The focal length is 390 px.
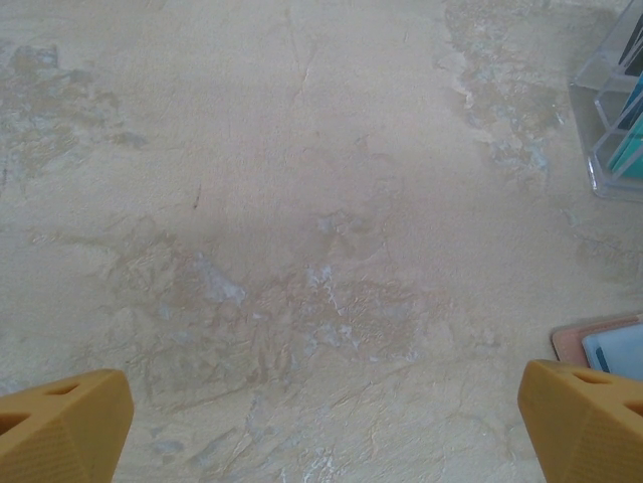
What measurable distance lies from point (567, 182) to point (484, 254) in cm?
8.8

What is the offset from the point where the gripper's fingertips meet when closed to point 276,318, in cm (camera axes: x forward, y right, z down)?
(11.0, -2.2, 0.7)

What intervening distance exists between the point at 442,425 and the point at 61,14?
332 millimetres

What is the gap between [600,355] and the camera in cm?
21.7

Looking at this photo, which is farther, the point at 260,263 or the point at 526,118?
the point at 526,118

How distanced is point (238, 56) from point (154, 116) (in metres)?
0.069

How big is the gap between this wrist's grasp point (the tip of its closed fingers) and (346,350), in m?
0.114

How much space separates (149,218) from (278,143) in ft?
0.286

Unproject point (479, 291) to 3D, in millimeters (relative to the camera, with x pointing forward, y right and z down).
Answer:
(227, 94, 30)

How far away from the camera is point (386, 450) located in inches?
7.52

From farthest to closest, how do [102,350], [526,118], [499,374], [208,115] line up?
[526,118]
[208,115]
[499,374]
[102,350]

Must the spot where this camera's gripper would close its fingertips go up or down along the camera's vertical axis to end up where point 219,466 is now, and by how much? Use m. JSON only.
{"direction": "down", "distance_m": 0.070}

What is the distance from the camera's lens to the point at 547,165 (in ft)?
0.870

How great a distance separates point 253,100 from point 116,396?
201mm

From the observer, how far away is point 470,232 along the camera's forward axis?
9.40 inches

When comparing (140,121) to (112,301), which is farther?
(140,121)

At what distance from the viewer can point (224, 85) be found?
0.248m

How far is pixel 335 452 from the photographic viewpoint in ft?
0.614

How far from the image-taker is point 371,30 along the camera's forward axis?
0.283 m

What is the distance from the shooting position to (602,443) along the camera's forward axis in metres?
0.069

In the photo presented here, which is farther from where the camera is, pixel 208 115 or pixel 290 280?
pixel 208 115

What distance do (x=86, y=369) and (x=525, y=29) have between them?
1.240 feet

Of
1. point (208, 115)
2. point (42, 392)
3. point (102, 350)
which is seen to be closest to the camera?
point (42, 392)

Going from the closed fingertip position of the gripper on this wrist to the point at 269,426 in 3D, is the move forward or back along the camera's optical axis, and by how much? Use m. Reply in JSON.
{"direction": "forward", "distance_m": 0.093}

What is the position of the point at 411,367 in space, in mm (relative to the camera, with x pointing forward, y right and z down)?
(206, 50, 68)

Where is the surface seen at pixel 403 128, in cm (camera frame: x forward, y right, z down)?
(25.7, 5.7, -7.3)

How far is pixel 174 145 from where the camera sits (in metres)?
0.228
